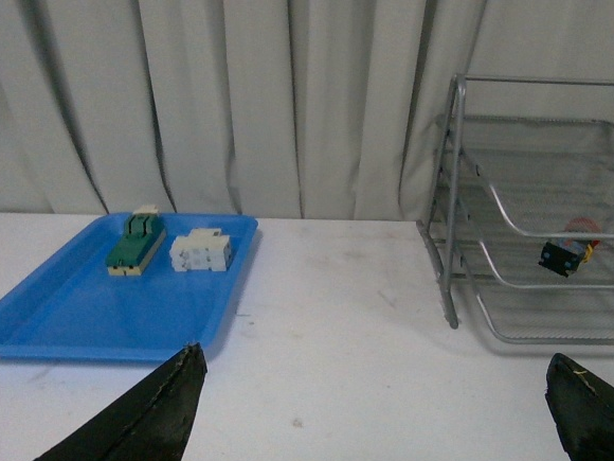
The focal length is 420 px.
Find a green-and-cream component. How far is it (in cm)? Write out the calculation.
Location: (137, 244)
Edges: (122, 237), (153, 254)
Size in the image = √((153 - 122)² + (254 - 237)²) = 35 px
Real size ≈ 5.4 cm
Distance from the camera = focal length · real size / size in the image = 420 · 5.4 / 35 = 64.8 cm
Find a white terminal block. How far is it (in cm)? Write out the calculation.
Location: (200, 250)
Edges: (169, 250), (231, 250)
Size in the image = 231 - 169 = 62 px
Real size ≈ 8.5 cm
Distance from the camera = focal length · real size / size in the image = 420 · 8.5 / 62 = 57.6 cm
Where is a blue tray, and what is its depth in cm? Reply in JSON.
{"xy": [55, 317], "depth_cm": 51.1}
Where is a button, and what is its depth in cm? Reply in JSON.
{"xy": [569, 250], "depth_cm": 50.1}
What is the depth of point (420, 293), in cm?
57.5
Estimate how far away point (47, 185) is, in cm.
70.6
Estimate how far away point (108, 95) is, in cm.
62.5
